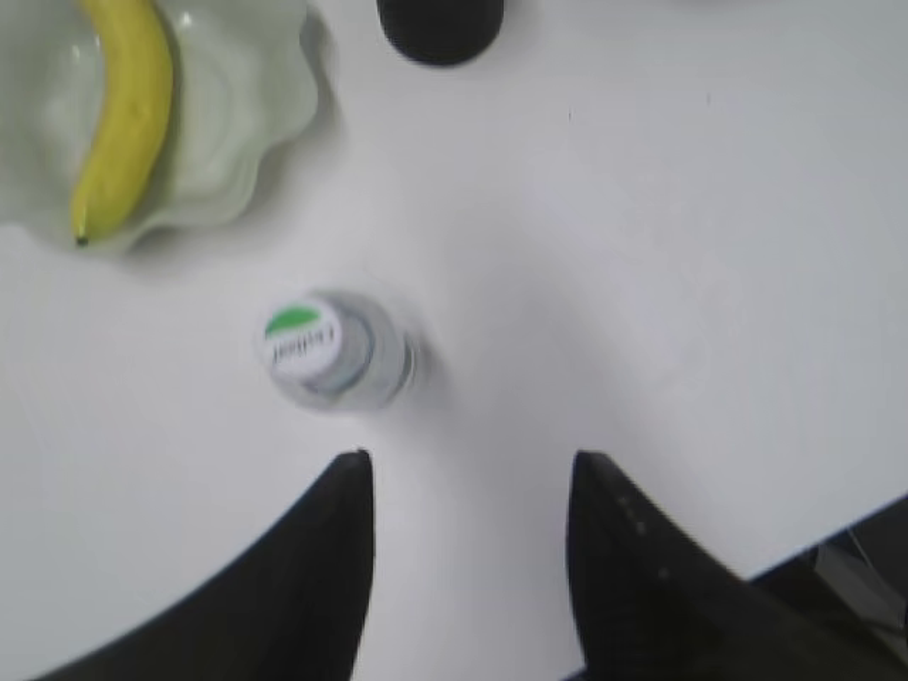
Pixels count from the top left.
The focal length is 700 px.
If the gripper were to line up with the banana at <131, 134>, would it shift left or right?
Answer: Hmm, left.
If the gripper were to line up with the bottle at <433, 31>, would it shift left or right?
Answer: Hmm, left.
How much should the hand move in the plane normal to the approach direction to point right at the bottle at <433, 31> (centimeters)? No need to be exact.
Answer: It's 2cm left and 8cm up in the gripper's frame.
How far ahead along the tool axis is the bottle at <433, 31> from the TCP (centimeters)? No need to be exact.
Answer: 33cm from the fingertips.
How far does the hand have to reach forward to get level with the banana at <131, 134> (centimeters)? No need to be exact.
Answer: Looks like 29cm.
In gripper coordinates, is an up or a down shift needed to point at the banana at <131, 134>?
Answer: Move the gripper up.
